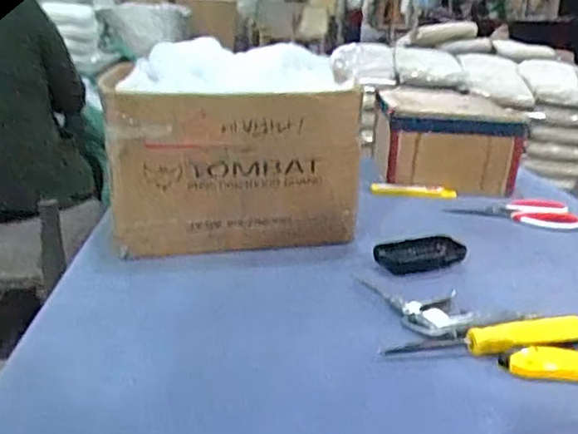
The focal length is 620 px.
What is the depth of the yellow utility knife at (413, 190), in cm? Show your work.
Edge pixels: (369, 188), (456, 193)
Physical span parallel to the image plane ≈ 14.1 cm
Apparent span = √((456 − 369)² + (193 − 188)²) = 87 px
Distance = focal length × physical span ÷ apparent span = 620 × 14.1 ÷ 87 = 100.5 cm
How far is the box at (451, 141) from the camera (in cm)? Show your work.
Edge pixels: (373, 130), (524, 152)
Physical span parallel to the image plane ≈ 26.3 cm
Apparent span = √((524 − 373)² + (152 − 130)²) = 153 px
Distance = focal length × physical span ÷ apparent span = 620 × 26.3 ÷ 153 = 106.6 cm
